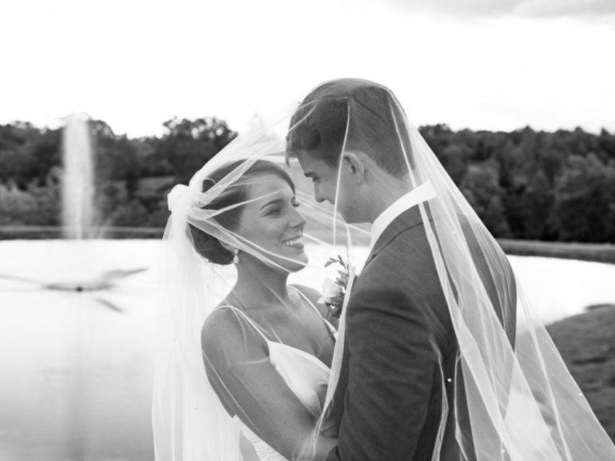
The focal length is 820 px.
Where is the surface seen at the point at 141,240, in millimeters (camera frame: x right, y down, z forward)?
(-5568, 351, 27378)

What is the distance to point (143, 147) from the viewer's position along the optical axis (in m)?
31.2

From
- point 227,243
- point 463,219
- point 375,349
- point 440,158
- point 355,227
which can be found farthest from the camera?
point 440,158

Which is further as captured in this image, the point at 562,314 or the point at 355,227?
the point at 562,314

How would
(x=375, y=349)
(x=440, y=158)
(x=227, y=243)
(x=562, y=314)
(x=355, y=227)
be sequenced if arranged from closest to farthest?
1. (x=375, y=349)
2. (x=227, y=243)
3. (x=355, y=227)
4. (x=562, y=314)
5. (x=440, y=158)

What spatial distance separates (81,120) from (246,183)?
2511 centimetres

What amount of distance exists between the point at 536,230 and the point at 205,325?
31.8 metres

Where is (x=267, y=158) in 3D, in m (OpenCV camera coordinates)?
(-0.14, -0.25, 2.80)

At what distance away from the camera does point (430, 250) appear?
6.41 ft

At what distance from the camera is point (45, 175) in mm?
33195

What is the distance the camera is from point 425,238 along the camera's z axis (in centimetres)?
197

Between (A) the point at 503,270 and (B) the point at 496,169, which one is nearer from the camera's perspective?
(A) the point at 503,270

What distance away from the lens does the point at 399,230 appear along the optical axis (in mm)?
1950

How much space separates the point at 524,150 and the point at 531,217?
9.88ft

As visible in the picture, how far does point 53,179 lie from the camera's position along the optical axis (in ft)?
106

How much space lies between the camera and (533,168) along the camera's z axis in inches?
1250

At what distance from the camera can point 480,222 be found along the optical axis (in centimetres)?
231

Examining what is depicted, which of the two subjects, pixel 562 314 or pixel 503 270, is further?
pixel 562 314

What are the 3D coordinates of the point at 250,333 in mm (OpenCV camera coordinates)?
(-186, 338, 2668)

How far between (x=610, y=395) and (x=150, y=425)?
4.50 m

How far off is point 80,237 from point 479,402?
27.4 metres

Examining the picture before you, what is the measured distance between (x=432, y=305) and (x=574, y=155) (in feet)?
106

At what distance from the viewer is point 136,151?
30986 mm
